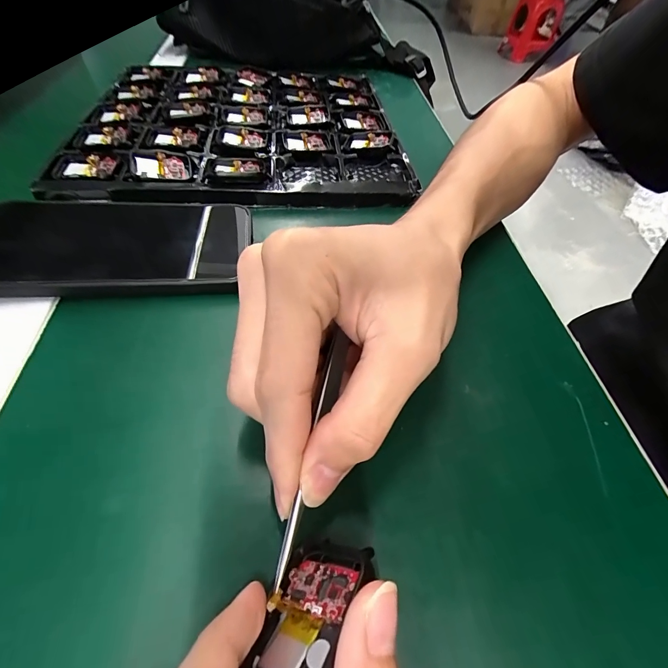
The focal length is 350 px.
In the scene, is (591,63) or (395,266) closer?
(395,266)

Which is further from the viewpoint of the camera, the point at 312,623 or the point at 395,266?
the point at 395,266

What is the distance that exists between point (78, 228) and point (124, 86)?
0.850 feet

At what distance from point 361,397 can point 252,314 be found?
0.052 m

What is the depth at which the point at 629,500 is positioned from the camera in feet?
0.502

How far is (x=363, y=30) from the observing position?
0.438 m

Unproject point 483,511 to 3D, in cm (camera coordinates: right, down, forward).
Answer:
(6.4, 7.7, 14.9)

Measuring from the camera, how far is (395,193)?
0.270 meters

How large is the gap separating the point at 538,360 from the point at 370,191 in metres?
0.169

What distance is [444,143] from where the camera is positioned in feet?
1.549

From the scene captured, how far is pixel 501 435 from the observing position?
0.166 meters

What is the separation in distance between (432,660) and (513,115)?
31.3 centimetres

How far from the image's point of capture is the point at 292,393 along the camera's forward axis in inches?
4.57

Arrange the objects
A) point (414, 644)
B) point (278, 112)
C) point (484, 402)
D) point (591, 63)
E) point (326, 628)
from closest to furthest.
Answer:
point (326, 628)
point (414, 644)
point (484, 402)
point (591, 63)
point (278, 112)

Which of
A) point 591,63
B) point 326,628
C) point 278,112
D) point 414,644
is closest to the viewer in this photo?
point 326,628

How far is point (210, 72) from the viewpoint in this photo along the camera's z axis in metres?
0.392

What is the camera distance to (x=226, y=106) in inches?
13.73

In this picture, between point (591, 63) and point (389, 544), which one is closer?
point (389, 544)

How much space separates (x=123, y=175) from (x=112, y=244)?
0.267 feet

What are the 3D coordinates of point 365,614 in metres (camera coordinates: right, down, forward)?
(0.008, 0.075, 0.092)

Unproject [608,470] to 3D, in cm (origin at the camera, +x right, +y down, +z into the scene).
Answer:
(12.7, 6.3, 16.0)

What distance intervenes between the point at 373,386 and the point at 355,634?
0.068 meters

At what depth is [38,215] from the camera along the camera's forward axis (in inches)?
8.60
